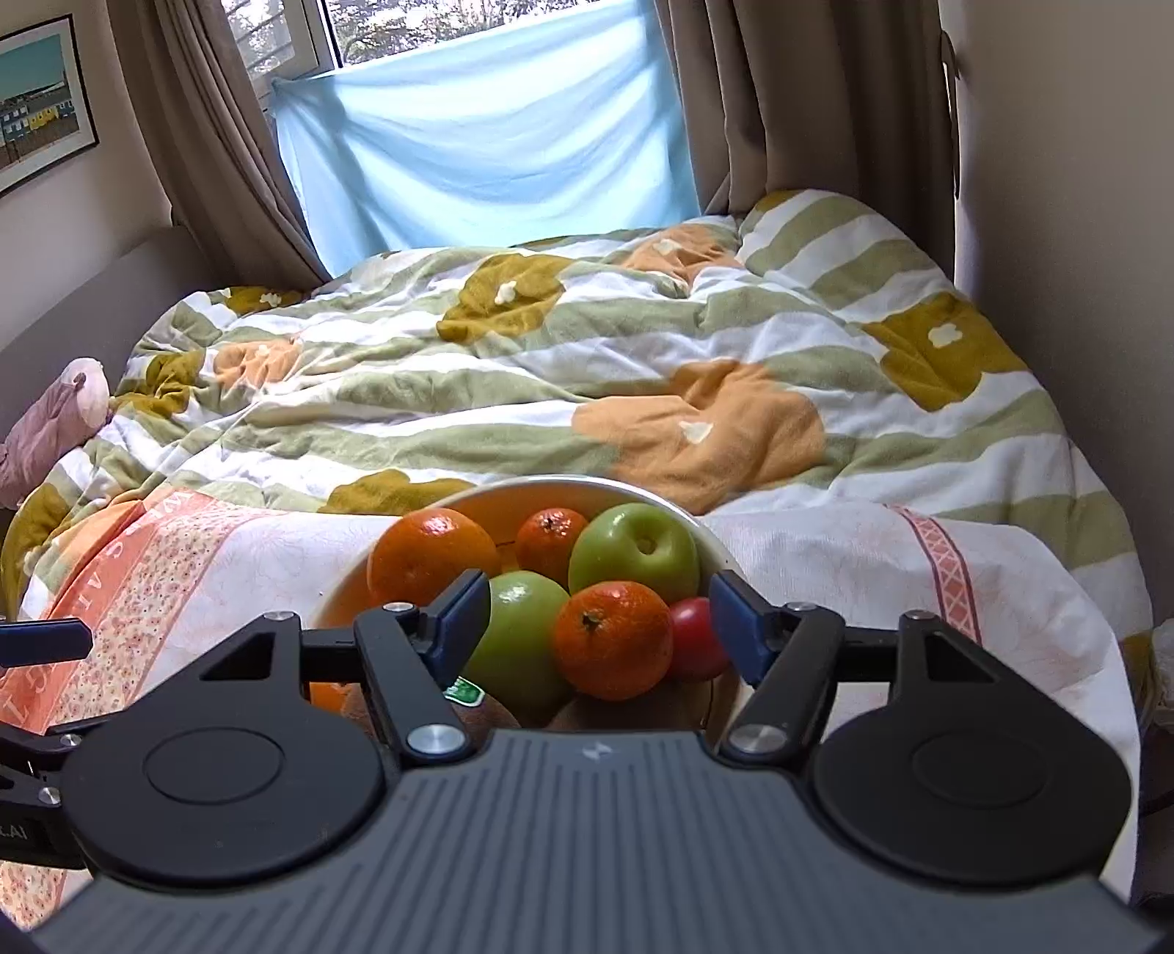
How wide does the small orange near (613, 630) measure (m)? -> 0.04
